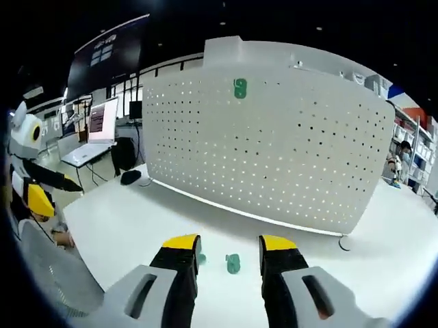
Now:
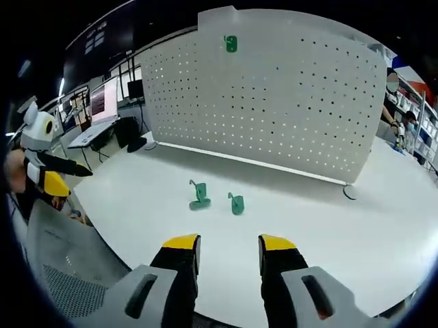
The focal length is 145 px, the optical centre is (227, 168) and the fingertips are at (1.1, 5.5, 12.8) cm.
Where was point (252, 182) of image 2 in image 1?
[247, 236]
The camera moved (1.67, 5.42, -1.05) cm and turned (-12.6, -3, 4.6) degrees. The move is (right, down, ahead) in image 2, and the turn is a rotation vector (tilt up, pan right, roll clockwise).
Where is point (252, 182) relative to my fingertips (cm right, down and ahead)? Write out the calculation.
Same point in image 1: (247, 236)
Lens distortion: too large to triangulate
Depth: about 34.5 cm
Right of the camera = (x - centre x) * depth / focal length = (252 - 227) * 34.5 / 145 = 5.9 cm
Down from the camera = (y - centre y) * depth / focal length = (182 - 168) * 34.5 / 145 = 3.3 cm
Offset = (right, down, depth) - fingertips = (5.9, 3.3, 34.5) - (1.1, 5.5, 12.8) = (4.8, -2.2, 21.7) cm
Would closing now pinch that exact spot? no
